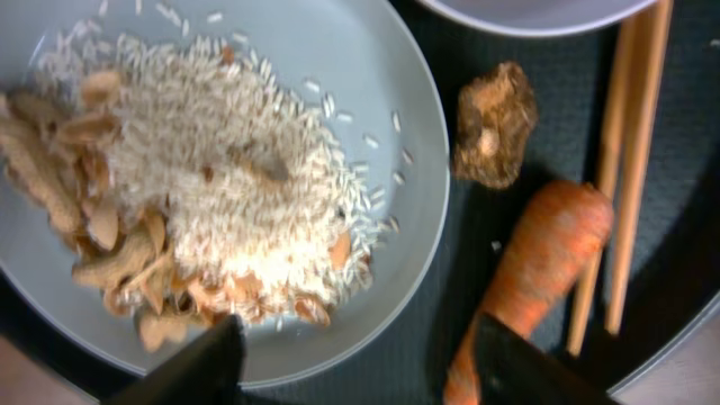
Input: Which side of the jaws is the carrot at <560, 234> on in the picture, left or right?
Output: right
Input: So, are my fingers currently right of the bowl at <578, 21>? Reply YES or NO.
Output: NO
Input: To reach the bowl at <578, 21>, which vertical direction in the picture must the carrot at <560, 234> travel?
Output: up
